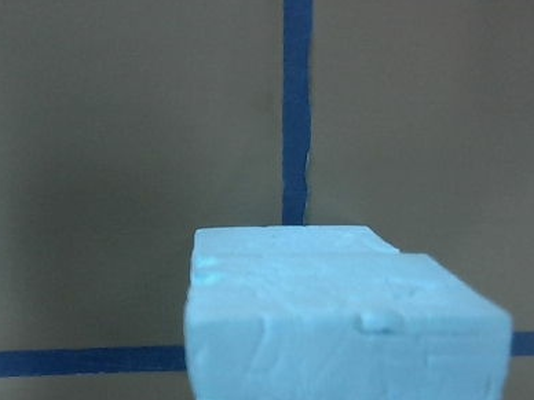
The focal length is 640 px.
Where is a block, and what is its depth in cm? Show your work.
Location: (347, 364)
Edges: (191, 385), (501, 385)
Apparent span = 501 − 191 = 310 px
Physical span ≈ 6.2 cm
Depth = focal length × physical span ÷ apparent span = 640 × 6.2 ÷ 310 = 12.8 cm
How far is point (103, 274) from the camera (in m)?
0.228
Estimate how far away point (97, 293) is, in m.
0.229
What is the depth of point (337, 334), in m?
0.127
